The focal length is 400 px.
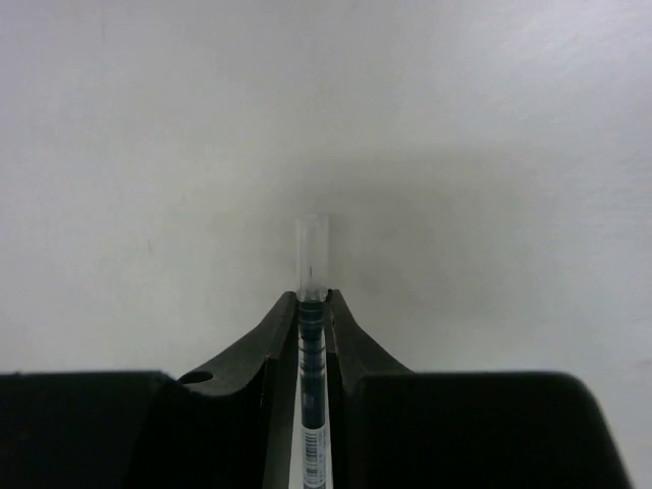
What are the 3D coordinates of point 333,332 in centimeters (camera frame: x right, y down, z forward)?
(0.1, 2.1, 10.0)

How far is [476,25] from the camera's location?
130 mm

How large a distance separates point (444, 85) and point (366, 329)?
10.1 centimetres

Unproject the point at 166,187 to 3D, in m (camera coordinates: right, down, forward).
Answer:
(-0.076, -0.028, 0.189)

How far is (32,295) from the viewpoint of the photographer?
0.804ft

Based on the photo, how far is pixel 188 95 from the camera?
0.172 meters

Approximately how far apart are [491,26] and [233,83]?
98mm

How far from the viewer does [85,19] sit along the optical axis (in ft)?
0.588

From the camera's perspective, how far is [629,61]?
0.120 meters

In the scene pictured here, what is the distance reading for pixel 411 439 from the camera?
3.0 cm

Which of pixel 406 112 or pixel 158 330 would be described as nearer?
pixel 406 112

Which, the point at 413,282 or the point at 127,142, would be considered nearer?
the point at 413,282

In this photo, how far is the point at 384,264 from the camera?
16.3cm

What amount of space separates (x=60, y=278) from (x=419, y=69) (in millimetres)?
224

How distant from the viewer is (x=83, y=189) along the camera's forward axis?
20.7 centimetres

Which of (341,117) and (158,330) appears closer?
(341,117)

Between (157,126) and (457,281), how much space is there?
0.482 feet
